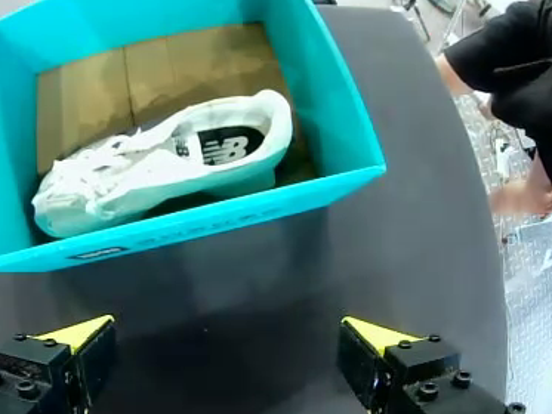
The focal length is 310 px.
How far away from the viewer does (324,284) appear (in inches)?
14.57

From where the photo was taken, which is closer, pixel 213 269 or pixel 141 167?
pixel 141 167

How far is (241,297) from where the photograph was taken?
348mm

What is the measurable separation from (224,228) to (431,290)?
1.005 ft

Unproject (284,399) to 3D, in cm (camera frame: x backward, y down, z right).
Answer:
(-33.5, 23.9, 1.9)

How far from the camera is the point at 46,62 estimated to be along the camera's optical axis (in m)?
0.320

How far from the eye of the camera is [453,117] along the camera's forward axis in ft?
1.544

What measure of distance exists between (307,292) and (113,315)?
233 mm

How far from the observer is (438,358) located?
0.221 ft

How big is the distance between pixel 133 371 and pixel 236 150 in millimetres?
285

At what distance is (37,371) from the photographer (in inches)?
2.11

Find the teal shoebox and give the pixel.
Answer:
(179,232)

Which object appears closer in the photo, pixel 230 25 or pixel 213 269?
pixel 213 269

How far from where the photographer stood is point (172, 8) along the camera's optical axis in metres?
0.335

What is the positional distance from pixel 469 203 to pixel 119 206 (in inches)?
19.66

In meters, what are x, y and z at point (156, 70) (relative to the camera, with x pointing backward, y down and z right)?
(-0.371, -0.188, -0.157)

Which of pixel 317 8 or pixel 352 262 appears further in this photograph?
pixel 317 8

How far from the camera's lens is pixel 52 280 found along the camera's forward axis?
0.302 m
